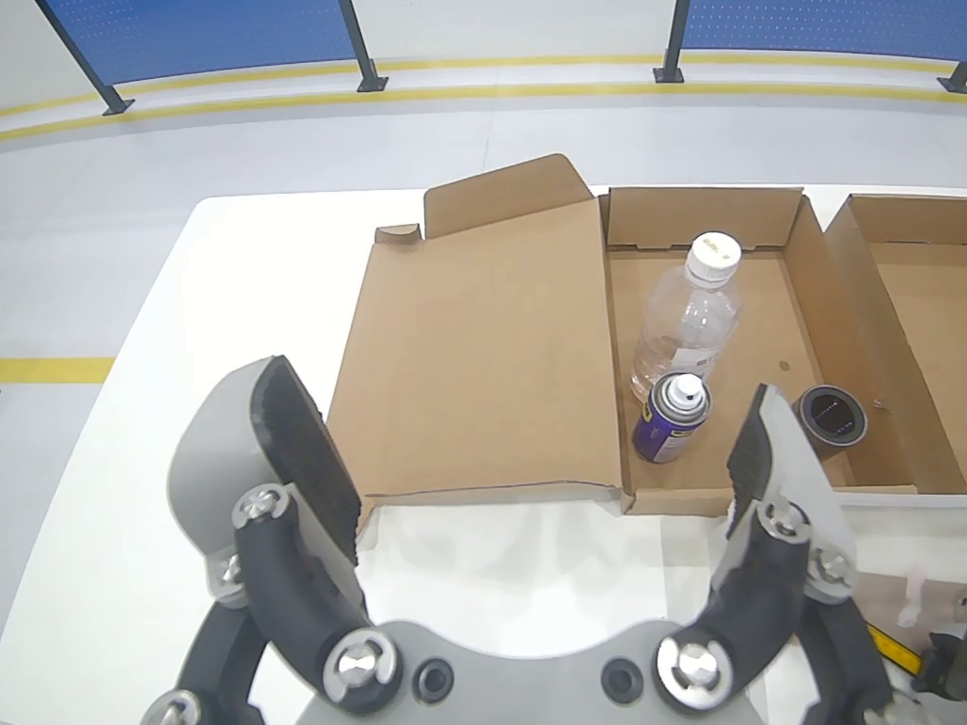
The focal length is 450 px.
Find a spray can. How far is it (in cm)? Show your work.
Location: (675, 410)
Edges: (644, 404), (696, 429)
Size in pixels = √((696 − 644)² + (429 − 404)²) = 58 px
Real size ≈ 4.0 cm
Depth = focal length × real size ÷ size in pixels = 450 × 4.0 ÷ 58 = 31.0 cm
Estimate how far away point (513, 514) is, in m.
0.382
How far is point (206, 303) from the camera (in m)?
0.513
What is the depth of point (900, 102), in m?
2.028
